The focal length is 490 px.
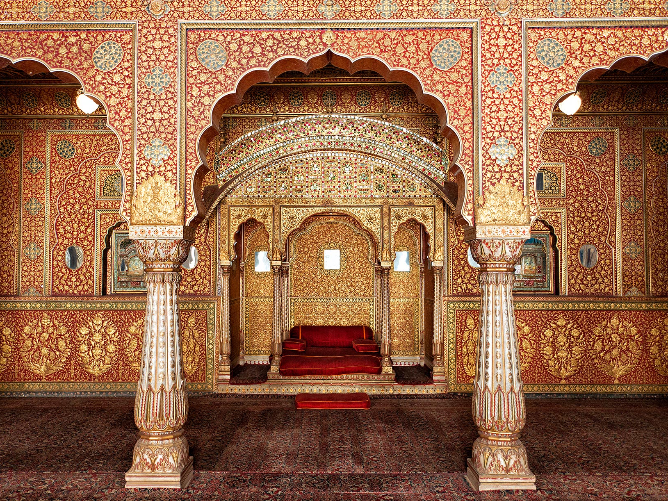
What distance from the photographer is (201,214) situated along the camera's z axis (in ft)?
14.0

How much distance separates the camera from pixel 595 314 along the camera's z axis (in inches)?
276

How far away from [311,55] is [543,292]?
5.12m

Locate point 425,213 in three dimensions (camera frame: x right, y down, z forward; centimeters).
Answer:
(145, -58, 781)

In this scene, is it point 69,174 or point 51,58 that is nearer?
point 51,58

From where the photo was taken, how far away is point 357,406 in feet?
21.3

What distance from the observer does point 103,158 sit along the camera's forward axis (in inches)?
284

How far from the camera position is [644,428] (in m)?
5.64

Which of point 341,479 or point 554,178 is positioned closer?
point 341,479

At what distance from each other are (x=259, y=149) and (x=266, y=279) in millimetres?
2685

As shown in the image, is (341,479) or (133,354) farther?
(133,354)

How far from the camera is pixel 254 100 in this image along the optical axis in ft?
23.8

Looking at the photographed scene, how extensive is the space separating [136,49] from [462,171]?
9.56 ft

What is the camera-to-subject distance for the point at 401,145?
24.2 feet

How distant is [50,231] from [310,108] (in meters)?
4.21

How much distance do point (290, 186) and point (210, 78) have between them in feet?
12.6

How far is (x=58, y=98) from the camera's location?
705 cm

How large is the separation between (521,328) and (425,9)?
470 centimetres

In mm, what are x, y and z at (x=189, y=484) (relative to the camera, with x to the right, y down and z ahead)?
(-1211, 1960, 4101)

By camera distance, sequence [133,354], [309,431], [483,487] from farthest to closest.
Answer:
[133,354]
[309,431]
[483,487]

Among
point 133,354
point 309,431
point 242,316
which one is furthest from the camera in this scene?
point 242,316

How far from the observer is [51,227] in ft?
23.4

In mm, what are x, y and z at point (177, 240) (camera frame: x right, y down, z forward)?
(-1293, -83, 4057)
